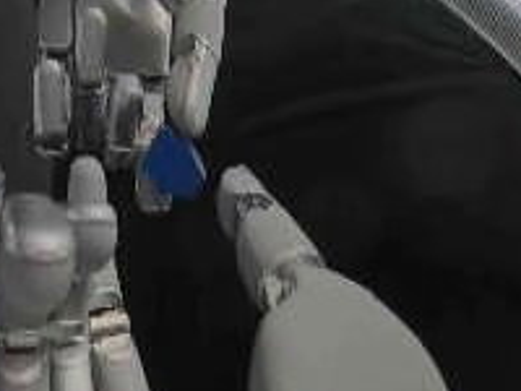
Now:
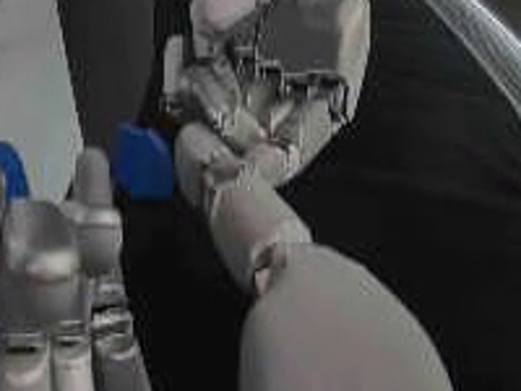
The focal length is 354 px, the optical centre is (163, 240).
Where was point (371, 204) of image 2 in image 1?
[302, 135]
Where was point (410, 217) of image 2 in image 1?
[343, 133]
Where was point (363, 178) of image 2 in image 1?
[289, 113]
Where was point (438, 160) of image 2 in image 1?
[359, 66]
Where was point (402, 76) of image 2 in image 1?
out of view
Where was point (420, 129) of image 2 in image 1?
[334, 42]
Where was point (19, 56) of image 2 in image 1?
out of view
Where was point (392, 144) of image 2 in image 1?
[310, 68]
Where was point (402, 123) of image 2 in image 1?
[316, 44]
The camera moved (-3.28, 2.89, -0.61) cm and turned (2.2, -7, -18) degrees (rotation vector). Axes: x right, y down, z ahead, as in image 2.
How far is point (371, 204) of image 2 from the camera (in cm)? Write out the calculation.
Match in image 1: (302, 135)
Lens distortion: too large to triangulate
Depth ≈ 90.3 cm
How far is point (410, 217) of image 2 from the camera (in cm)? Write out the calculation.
Match in image 1: (343, 133)
Lens distortion: too large to triangulate
Depth ≈ 87.0 cm
